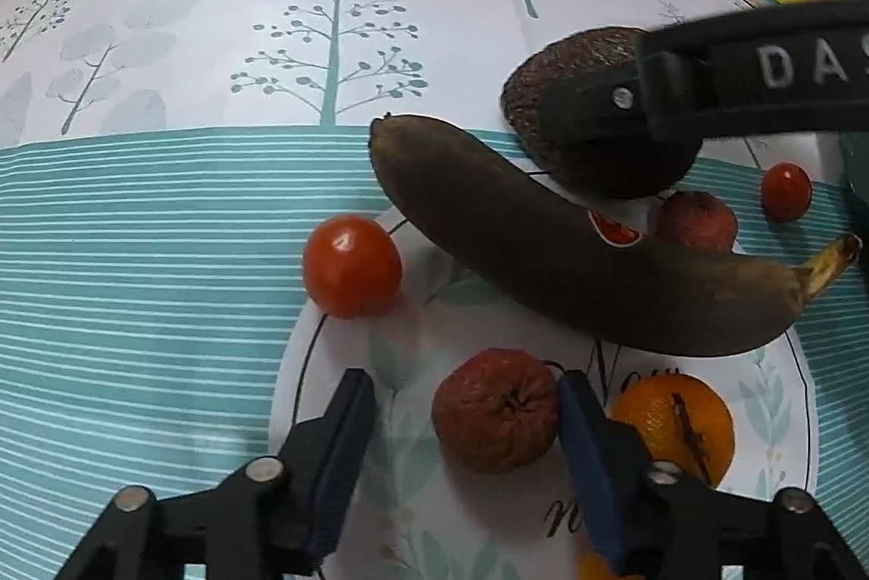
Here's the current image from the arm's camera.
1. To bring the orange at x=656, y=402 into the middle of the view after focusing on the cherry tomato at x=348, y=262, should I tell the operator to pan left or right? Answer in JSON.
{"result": "right"}
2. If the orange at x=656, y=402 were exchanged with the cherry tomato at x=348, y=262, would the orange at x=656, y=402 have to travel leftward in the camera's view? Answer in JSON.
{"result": "yes"}
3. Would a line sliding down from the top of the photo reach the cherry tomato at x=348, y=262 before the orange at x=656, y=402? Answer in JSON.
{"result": "yes"}
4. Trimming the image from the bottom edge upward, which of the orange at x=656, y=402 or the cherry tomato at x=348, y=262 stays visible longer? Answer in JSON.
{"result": "the cherry tomato"}
